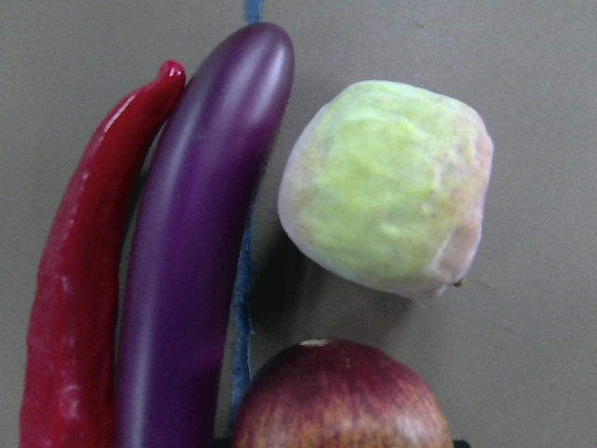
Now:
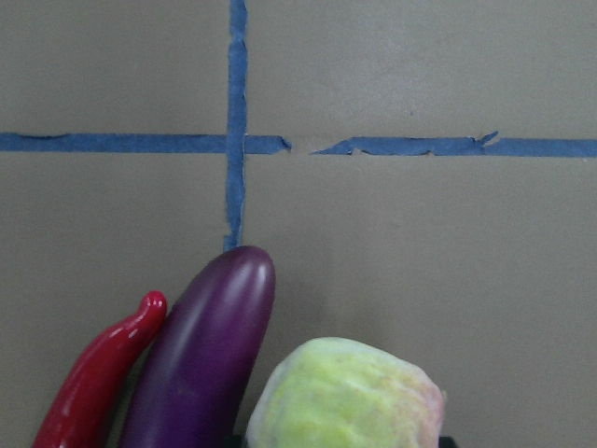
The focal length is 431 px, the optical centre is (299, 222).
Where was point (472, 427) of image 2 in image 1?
[492, 219]
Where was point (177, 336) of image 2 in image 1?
[196, 94]
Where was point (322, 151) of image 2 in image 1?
out of view
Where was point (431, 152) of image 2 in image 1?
out of view
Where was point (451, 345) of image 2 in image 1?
hidden
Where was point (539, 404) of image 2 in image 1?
[563, 200]
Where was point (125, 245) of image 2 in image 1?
[143, 42]
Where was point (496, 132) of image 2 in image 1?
out of view
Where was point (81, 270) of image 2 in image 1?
[100, 66]
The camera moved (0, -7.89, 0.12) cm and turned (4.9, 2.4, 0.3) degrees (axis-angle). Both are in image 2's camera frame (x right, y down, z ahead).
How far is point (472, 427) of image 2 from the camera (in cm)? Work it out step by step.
Same point in image 1: (492, 219)
Lens distortion: small
Without the rotation = (492, 219) rotated by (-4.9, -2.4, -0.3) degrees = (471, 255)
Parallax in y = 255 - 427 = -172 px
Pixels from centre = 255 - 222 = 33 px
Depth = (focal length * move down - pixels from centre * move ahead) / parallax = (431 * (-7.89) - 33 * 0.12) / (-172) = (-3400.59 - 3.96) / (-172) = -3404.55 / (-172) = 19.8 cm
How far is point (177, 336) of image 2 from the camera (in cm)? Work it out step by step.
Same point in image 1: (196, 94)
Lens distortion: small
Without the rotation = (196, 94) rotated by (-4.9, -2.4, -0.3) degrees = (179, 133)
Parallax in y = 133 - 336 = -203 px
Pixels from centre = 133 - 222 = -89 px
Depth = (focal length * move down - pixels from centre * move ahead) / parallax = (431 * (-7.89) - (-89) * 0.12) / (-203) = (-3400.59 - (-10.68)) / (-203) = -3389.91 / (-203) = 16.7 cm
